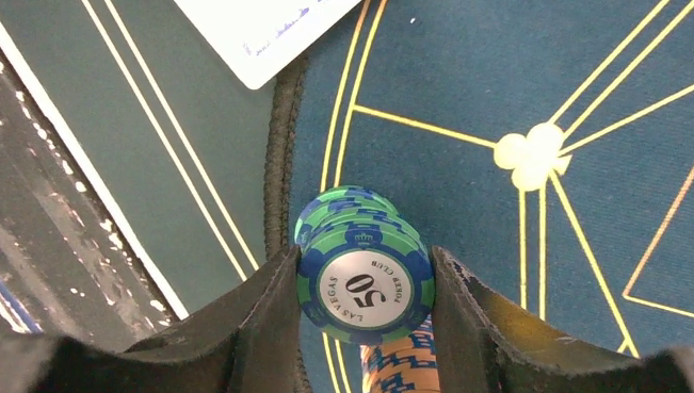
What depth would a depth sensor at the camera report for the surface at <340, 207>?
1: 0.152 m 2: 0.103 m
1
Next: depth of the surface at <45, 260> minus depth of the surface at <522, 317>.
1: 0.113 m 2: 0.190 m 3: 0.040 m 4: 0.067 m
1
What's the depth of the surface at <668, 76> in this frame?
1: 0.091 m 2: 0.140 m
2
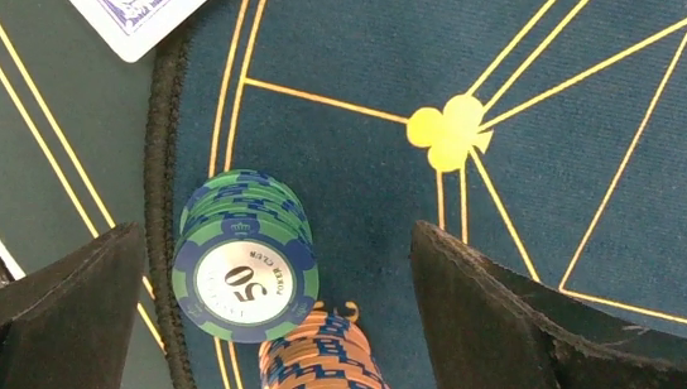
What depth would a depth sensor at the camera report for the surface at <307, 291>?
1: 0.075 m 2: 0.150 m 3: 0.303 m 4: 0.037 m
2
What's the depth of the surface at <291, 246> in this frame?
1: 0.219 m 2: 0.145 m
2
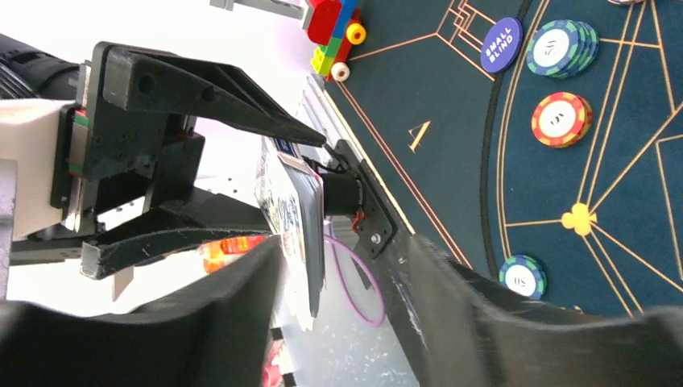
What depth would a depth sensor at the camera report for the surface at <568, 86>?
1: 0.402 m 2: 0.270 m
2
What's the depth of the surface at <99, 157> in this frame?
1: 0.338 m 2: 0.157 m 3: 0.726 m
2
